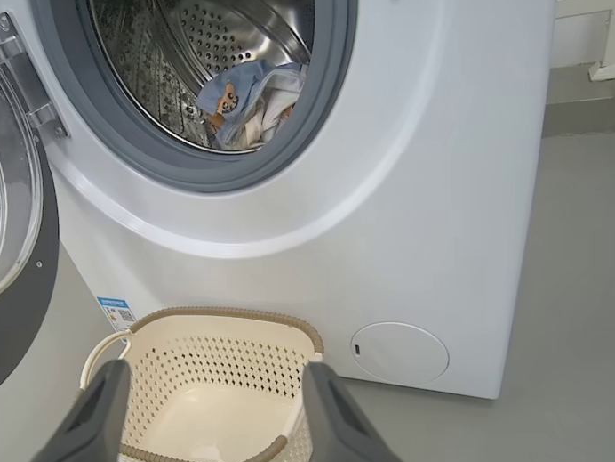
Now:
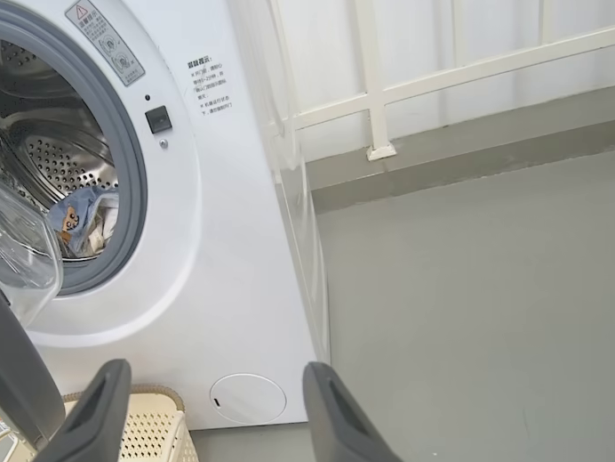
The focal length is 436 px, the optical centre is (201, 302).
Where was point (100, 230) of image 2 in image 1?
[260, 118]
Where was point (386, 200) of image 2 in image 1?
[599, 137]
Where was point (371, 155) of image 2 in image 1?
[595, 73]
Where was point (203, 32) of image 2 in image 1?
out of view
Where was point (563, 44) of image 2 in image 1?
out of view
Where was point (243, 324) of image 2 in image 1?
[427, 265]
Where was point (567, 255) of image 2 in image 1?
out of view
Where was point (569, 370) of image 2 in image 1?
out of view
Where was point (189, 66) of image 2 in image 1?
out of view
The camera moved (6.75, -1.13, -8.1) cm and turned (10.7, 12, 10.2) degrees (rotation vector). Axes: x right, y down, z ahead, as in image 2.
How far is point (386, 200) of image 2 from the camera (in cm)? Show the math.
Match in image 1: (599, 137)
Lens distortion: too large to triangulate
Estimated depth ≈ 112.6 cm
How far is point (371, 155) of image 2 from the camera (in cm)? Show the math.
Match in image 1: (595, 73)
Lens distortion: too large to triangulate
Estimated depth ≈ 109.0 cm
